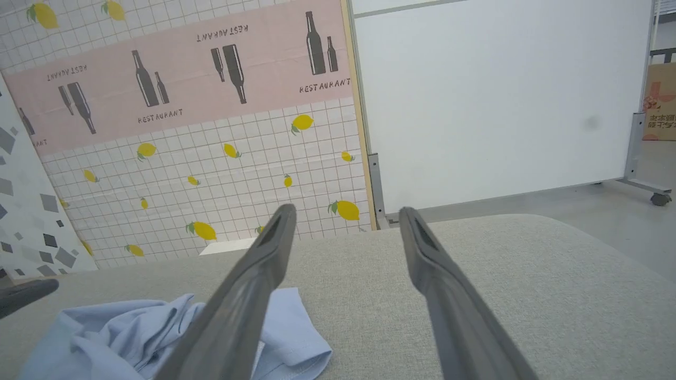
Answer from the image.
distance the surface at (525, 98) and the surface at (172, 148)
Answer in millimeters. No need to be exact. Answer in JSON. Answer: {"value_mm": 1371}
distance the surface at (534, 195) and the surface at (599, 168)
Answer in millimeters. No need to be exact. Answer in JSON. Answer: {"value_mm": 283}
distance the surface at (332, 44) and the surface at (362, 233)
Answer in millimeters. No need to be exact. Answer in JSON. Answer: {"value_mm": 636}
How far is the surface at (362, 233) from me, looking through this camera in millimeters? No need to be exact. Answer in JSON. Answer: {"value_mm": 505}
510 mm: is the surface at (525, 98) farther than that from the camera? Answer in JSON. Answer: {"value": true}
